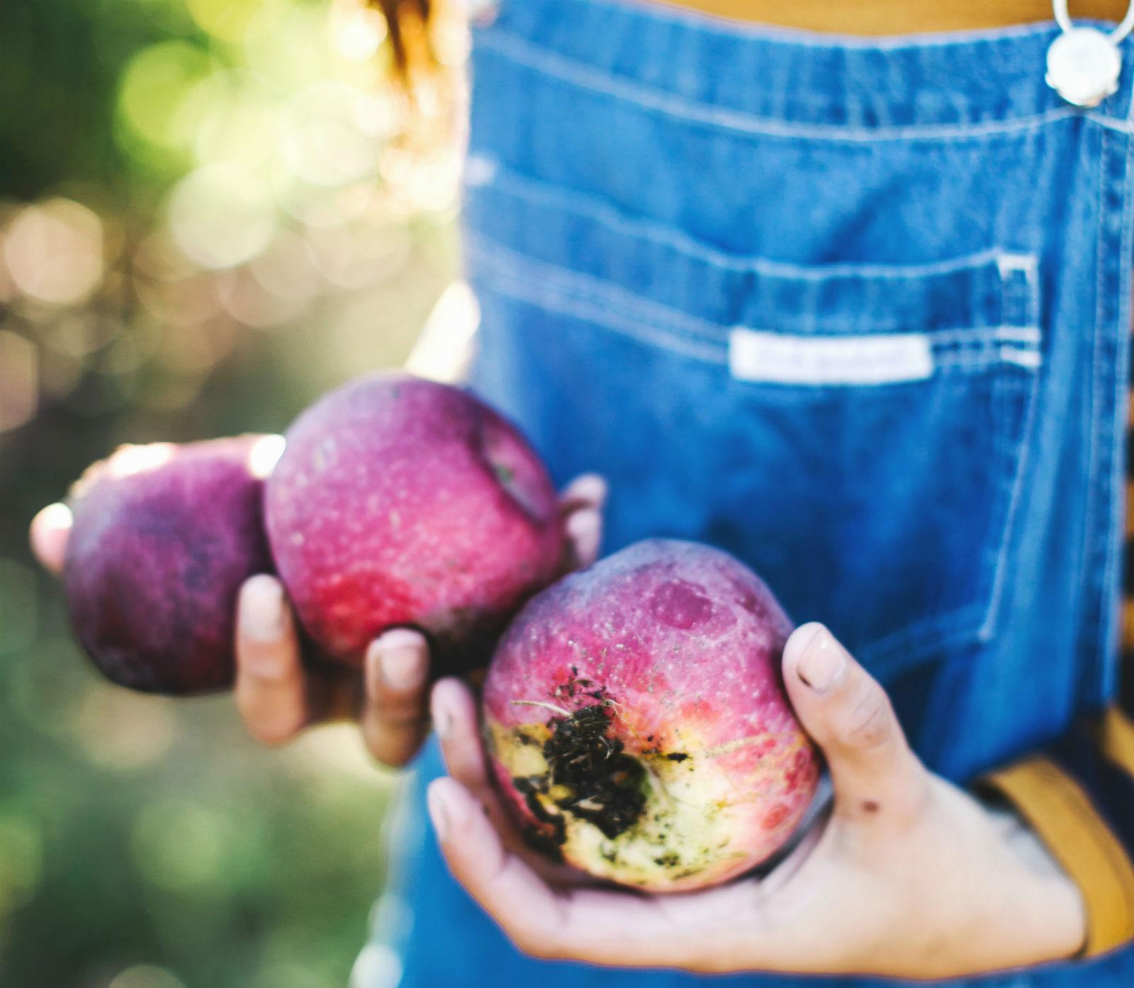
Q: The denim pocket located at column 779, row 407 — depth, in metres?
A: 0.325 m.
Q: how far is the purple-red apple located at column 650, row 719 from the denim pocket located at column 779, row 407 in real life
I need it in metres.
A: 0.084 m.
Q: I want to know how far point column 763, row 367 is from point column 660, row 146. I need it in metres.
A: 0.061 m.
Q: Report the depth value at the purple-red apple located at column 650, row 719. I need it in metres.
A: 0.290 m.
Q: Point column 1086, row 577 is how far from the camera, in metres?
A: 0.317 m.
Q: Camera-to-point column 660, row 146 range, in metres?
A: 0.332 m.
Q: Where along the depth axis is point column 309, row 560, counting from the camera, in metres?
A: 0.324 m.
